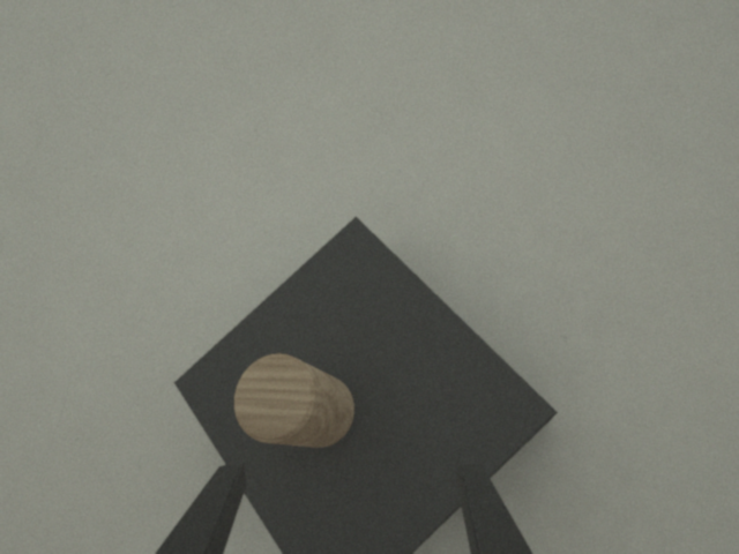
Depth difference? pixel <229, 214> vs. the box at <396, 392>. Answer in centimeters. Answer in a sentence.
Along the optical axis, pixel <229, 214> is offset behind the box at <396, 392> by 9.6 centimeters.
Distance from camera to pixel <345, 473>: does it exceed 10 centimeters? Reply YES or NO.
YES
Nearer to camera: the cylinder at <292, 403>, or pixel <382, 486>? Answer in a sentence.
Checking the cylinder at <292, 403> against pixel <382, 486>, the one with less depth is the cylinder at <292, 403>.
